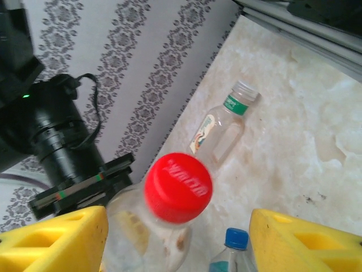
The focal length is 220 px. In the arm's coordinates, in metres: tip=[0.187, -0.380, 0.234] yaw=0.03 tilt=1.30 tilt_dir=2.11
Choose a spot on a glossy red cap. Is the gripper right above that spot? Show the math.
Glossy red cap: at (178, 187)
Where the gripper would land: (179, 219)
Offset right in the image ≈ 0.007 m
Offset up in the image ≈ 0.011 m
Image right, in the arm's axes = (cos(yaw), sin(yaw)) = (cos(0.03), sin(0.03)) = (1.000, 0.030)
Image up, in the arm's axes = (-sin(yaw), cos(yaw)) = (-0.030, 1.000)
Move = offset right × image right + offset up × image up = 0.007 × (1.000, 0.030) + 0.011 × (-0.030, 1.000) = (0.007, 0.011) m
Target = tip + move = (0.187, -0.380) + (0.007, 0.011) = (0.194, -0.369) m
Distance to move = √(0.007² + 0.011²) = 0.013 m
Lined up (within 0.02 m)? 0.013 < 0.02, so yes
